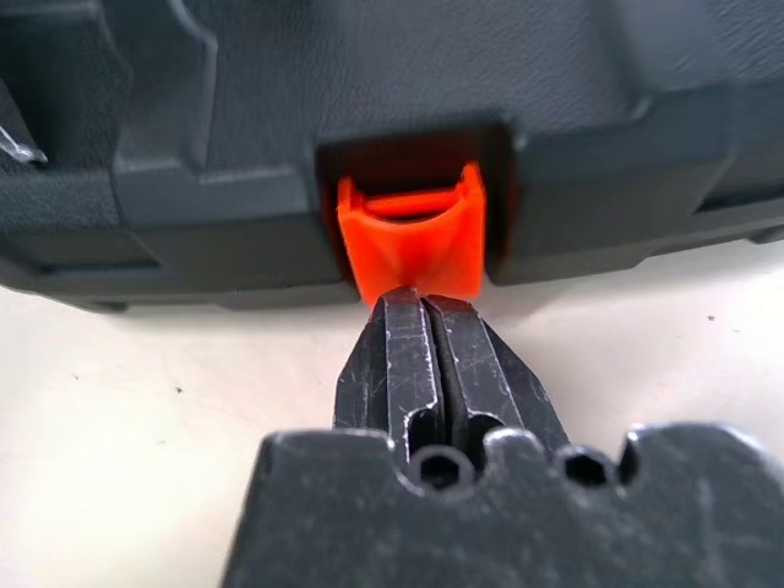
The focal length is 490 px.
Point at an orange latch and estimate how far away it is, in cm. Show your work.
Pixel: (412, 237)
Opposite edges: (344, 245), (484, 229)
Size in pixels = sqrt((484 - 344)^2 + (245 - 229)^2) = 141 px
Physical size ≈ 2.6 cm
Depth = focal length * physical size / size in pixels = 490 * 2.6 / 141 = 9.0 cm
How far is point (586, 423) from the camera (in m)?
0.108
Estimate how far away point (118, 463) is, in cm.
12.5
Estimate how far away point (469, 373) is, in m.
0.068
